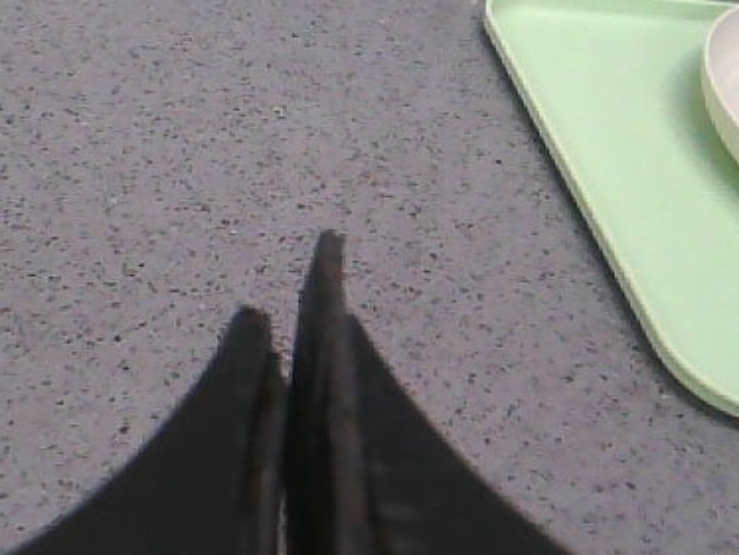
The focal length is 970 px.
How far from the camera would you say the point at x=206, y=147 is (centimeters)? Digits only.
Answer: 37.7
how far away is the point at x=230, y=22 from the camera in this shot
(in centimeters) Digits only.
Answer: 44.4
Guess how far the point at x=520, y=291 is from the lens. (in centimeters) Digits only.
Answer: 36.3
Could you estimate how far the point at x=651, y=453 is from the camera (centimeters)? Digits only.
Answer: 32.6
Which one is deeper in the image, the point at x=589, y=251 or the point at x=532, y=56?
Answer: point at x=532, y=56
